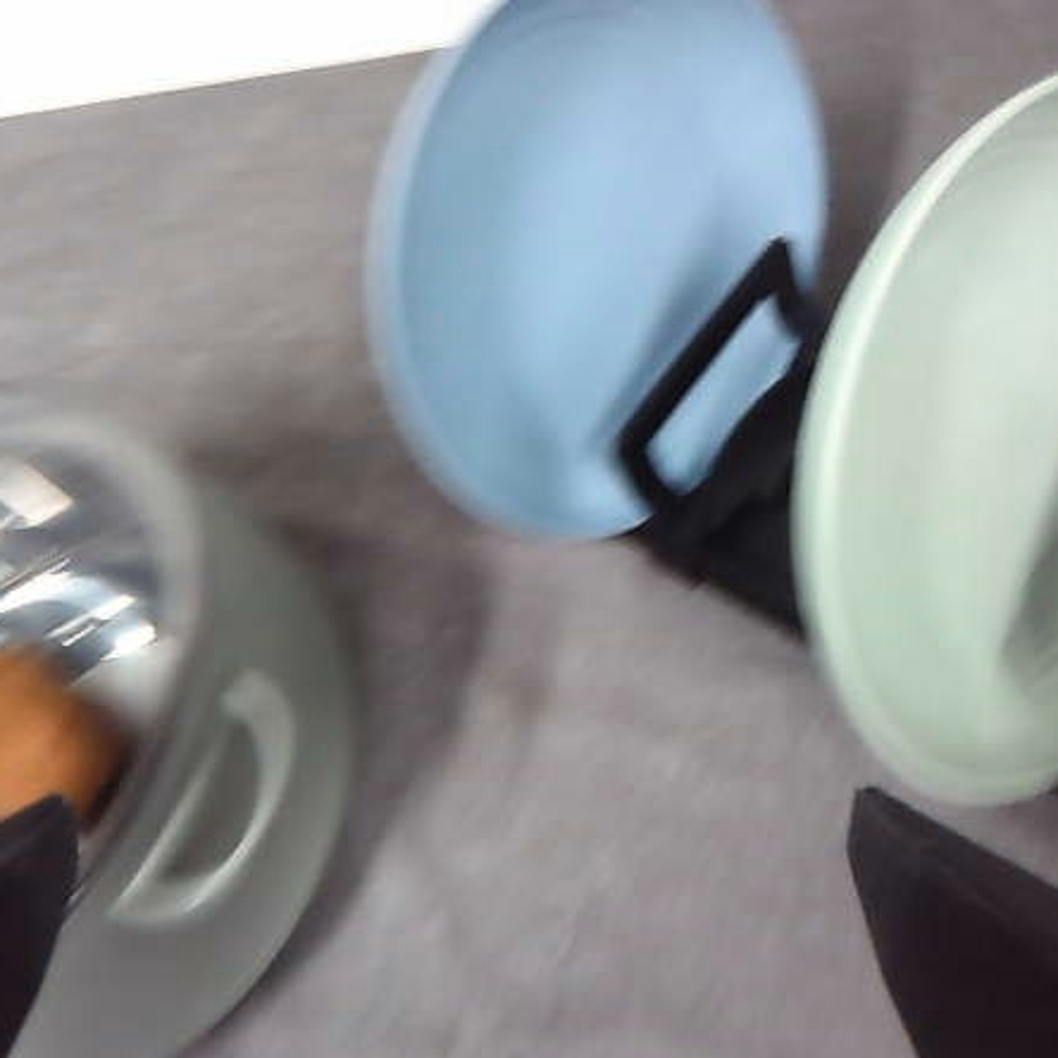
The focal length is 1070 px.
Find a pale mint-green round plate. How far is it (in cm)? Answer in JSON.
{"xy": [1002, 451], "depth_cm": 32.4}
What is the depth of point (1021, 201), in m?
0.294
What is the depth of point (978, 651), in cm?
33.8
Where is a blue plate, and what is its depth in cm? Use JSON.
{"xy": [594, 165], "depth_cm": 39.0}
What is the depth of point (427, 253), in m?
0.355
